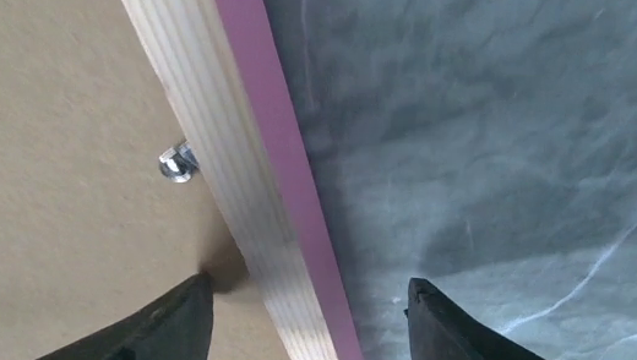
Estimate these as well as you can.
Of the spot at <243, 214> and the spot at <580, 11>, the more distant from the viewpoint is the spot at <243, 214>.
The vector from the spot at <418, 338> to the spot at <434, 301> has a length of 2 cm.
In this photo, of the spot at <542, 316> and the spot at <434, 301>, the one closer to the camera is the spot at <434, 301>.
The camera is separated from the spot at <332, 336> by 15 cm.
